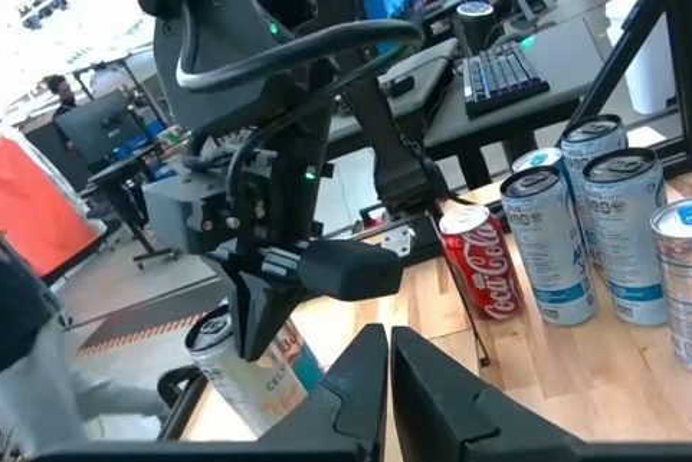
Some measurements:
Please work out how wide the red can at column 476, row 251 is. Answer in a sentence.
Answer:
For the red can at column 476, row 251, the width is 2.2 inches.
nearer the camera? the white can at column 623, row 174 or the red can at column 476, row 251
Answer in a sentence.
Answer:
Between the white can at column 623, row 174 and the red can at column 476, row 251, the one more in the foreground is the white can.
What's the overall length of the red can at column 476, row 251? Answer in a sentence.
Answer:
A ruler laid along the red can at column 476, row 251 would read about 5.1 inches.
